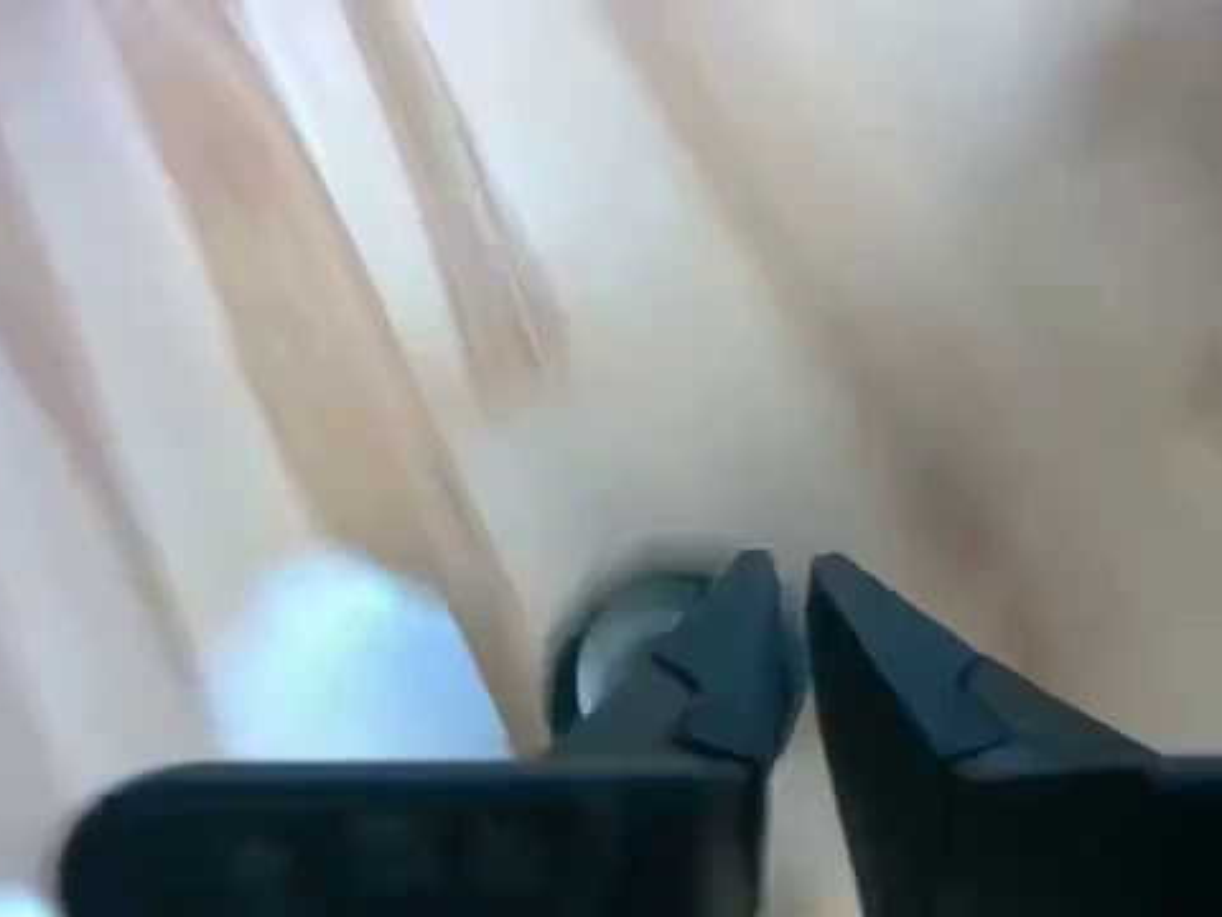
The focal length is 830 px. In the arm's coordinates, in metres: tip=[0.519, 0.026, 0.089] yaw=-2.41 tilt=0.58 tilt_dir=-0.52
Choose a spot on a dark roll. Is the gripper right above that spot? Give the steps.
Dark roll: pixel (612, 635)
Where the gripper would land: (852, 605)
Offset right in the image: about -0.058 m
Offset up in the image: about -0.007 m
Image right, in the arm's axes = (cos(yaw), sin(yaw)) = (cos(-2.41), sin(-2.41)) = (-0.744, -0.668)
Image up, in the arm's axes = (-sin(yaw), cos(yaw)) = (0.668, -0.744)
Move = offset right * image right + offset up * image up = -0.058 * (-0.744, -0.668) + (-0.007) * (0.668, -0.744) = (0.038, 0.044) m
New position = tip + move = (0.519, 0.026) + (0.038, 0.044) = (0.557, 0.070) m
Length of the move = sqrt(0.038^2 + 0.044^2) = 0.058 m
Lined up (within 0.02 m)? 0.058 >= 0.02, so no
